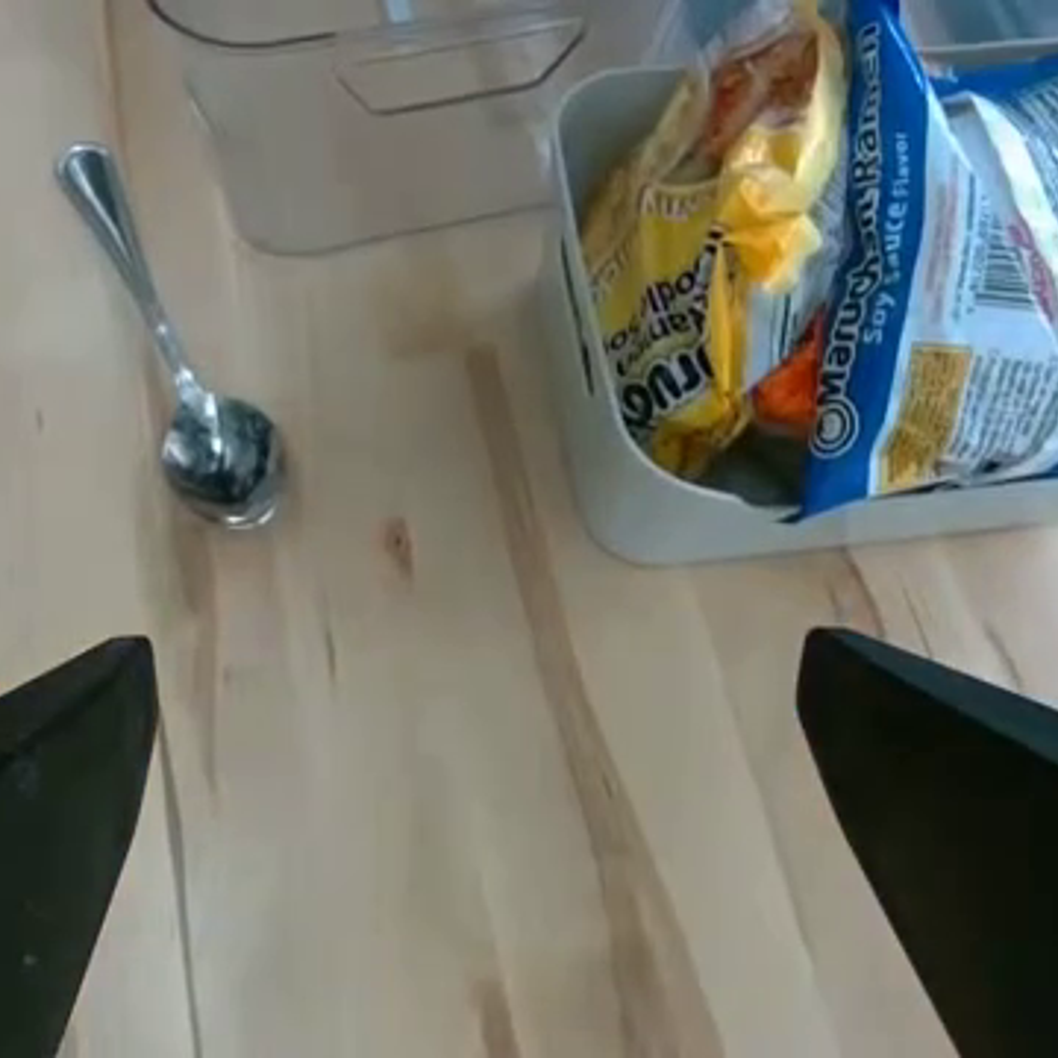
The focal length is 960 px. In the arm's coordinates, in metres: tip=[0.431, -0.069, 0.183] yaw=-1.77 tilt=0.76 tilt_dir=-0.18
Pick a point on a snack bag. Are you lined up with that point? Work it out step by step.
Snack bag: at (1006, 251)
Spot straight below the gripper: (459, 834)
Error right in the image: about 0.129 m
Error up in the image: about 0.120 m
Image right, in the arm's axes = (cos(yaw), sin(yaw)) = (cos(-1.77), sin(-1.77)) = (-0.198, -0.980)
Image up, in the arm's axes = (-sin(yaw), cos(yaw)) = (0.980, -0.198)
Move = error right * image right + error up * image up = 0.129 * (-0.198, -0.980) + 0.120 * (0.980, -0.198) = (0.092, -0.150) m
New position = tip + move = (0.431, -0.069) + (0.092, -0.150) = (0.523, -0.219) m
Length of the move = sqrt(0.092^2 + (-0.150)^2) = 0.176 m
Lined up (within 0.02 m)? 0.176 >= 0.02, so no
